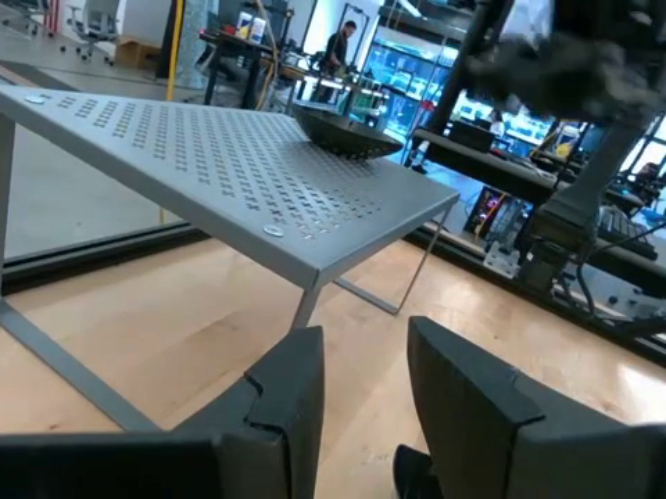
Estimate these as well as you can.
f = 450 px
Depth check: is the surface at (224,365) in front of the surface at (387,103) from the camera's point of view? Answer yes or no. yes
Which is closer to where the photo was taken from, the surface at (519,287) or the surface at (131,205)? surface at (519,287)
how far away is the surface at (17,194) from the camera in this shot
I need it in cm. Round it. 213
If I'm looking through this camera, how far away is the surface at (79,289), in cm? Round it. 35
Tell me the distance between the camera and the surface at (634,316). I need it in cm. Round it. 79
